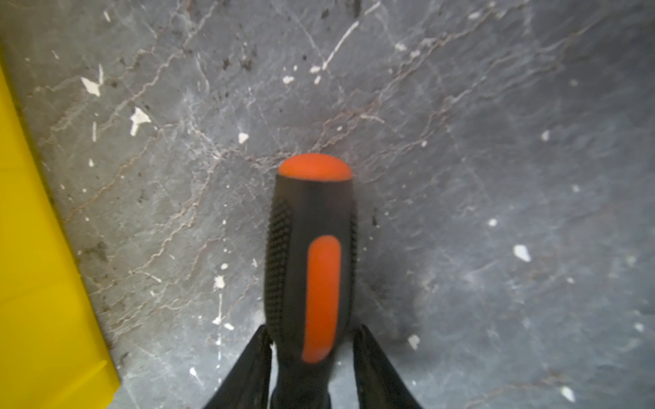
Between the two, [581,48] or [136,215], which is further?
[136,215]

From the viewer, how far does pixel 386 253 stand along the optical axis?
0.09 m

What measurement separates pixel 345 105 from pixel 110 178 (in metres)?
0.11

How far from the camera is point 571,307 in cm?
8.4

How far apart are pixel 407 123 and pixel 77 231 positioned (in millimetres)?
153

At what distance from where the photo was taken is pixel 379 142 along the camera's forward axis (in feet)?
0.28

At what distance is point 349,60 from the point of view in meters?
0.08

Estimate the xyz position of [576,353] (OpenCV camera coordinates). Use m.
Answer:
(0.098, 0.053, 0.087)

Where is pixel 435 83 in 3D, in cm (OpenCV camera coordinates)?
(4.1, -3.8, 7.9)

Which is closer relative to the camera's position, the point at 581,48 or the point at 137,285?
the point at 581,48

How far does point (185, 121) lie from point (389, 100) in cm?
8.0

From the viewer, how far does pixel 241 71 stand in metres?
0.09

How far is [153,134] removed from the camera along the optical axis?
0.10 metres

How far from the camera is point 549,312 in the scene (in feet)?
0.28

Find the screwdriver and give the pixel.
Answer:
(311, 248)

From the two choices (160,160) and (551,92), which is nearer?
(551,92)

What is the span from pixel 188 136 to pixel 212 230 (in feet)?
0.12

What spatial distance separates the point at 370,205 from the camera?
8.9 cm
